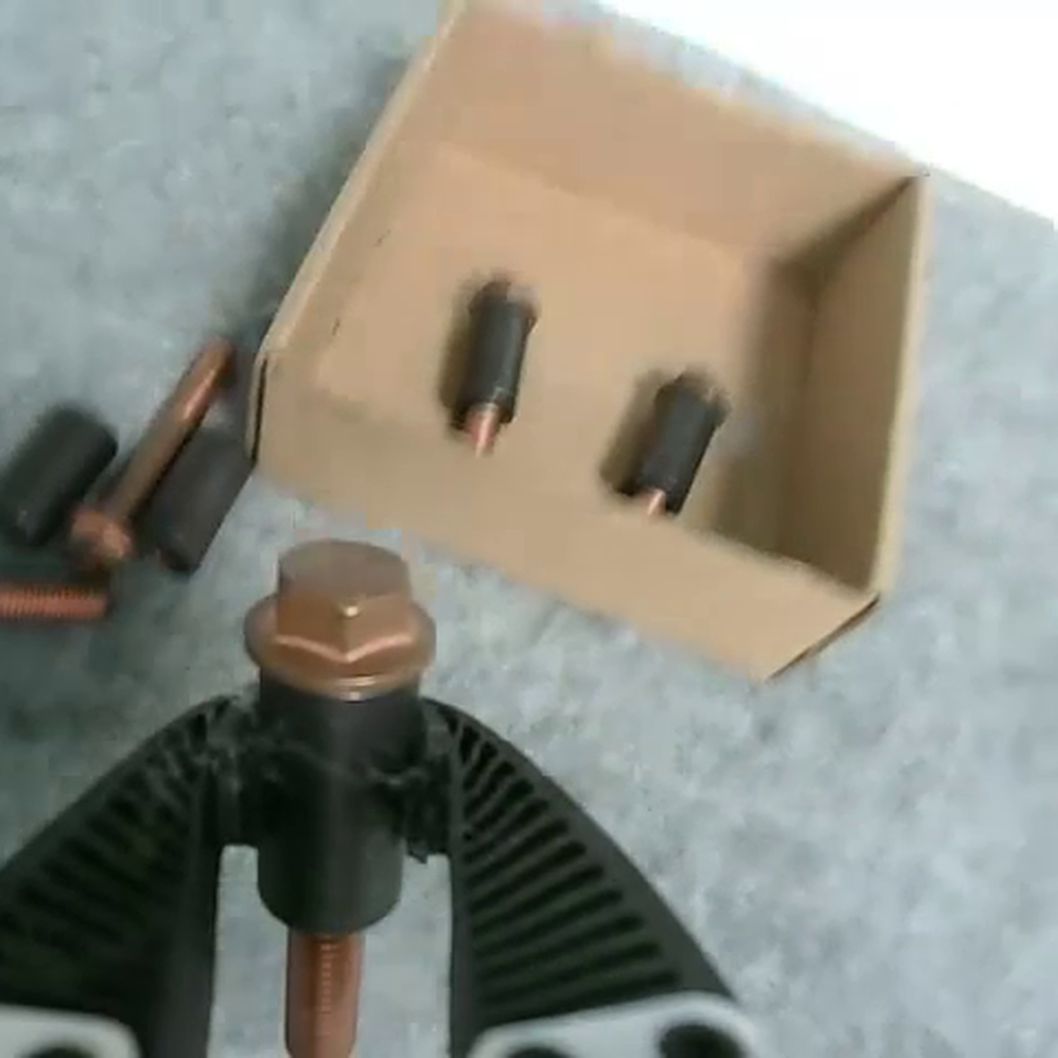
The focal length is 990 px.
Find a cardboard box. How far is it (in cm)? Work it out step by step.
Location: (543, 519)
Edge pixels: (330, 211), (905, 455)
Apparent size = sqrt((905 - 330)^2 + (455 - 211)^2) = 625 px
Actual size: about 15.1 cm
Depth = focal length * actual size / apparent size = 990 * 15.1 / 625 = 23.9 cm
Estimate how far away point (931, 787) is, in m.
0.258
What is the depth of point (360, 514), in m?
0.261
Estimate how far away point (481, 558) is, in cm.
25.8
